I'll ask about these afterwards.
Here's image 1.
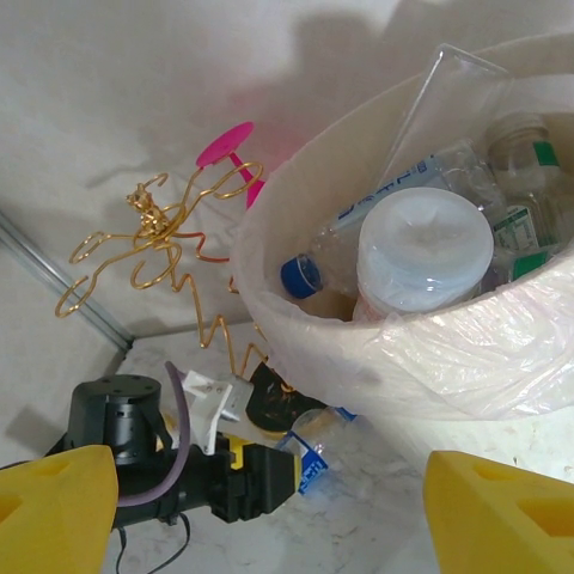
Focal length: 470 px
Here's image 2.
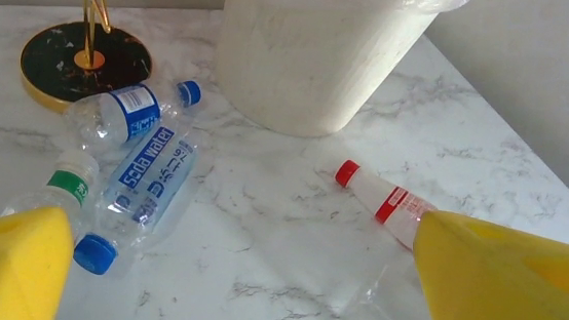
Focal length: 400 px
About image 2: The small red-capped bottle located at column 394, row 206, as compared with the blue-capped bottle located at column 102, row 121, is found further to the right in the image.
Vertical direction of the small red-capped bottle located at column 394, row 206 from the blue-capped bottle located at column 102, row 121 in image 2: down
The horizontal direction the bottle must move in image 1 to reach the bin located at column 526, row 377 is right.
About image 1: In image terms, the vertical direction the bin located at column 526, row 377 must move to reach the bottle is up.
